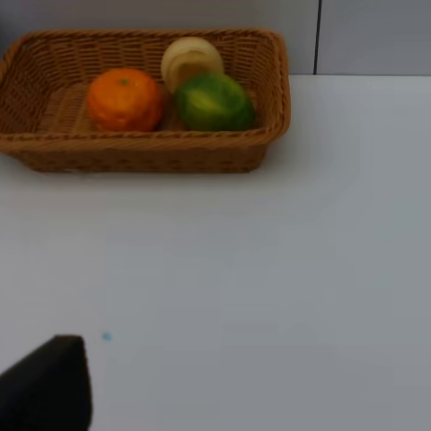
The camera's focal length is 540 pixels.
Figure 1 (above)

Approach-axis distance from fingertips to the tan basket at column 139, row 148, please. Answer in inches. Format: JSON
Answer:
{"result_in": 14.5}
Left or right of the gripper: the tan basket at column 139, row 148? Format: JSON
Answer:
{"result": "left"}
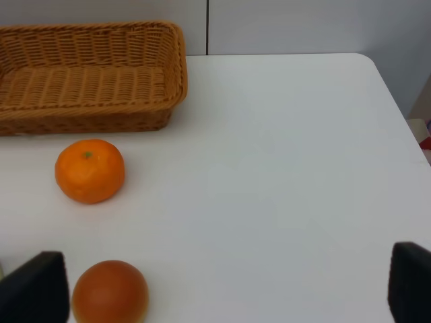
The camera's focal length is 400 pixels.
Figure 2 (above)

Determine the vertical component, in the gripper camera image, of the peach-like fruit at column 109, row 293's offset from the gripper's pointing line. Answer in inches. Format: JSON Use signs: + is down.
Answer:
{"down_in": 5.8}
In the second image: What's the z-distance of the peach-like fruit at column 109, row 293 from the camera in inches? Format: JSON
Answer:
{"result_in": 12.9}
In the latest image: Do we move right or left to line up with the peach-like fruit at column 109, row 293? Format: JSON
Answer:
{"result": "left"}
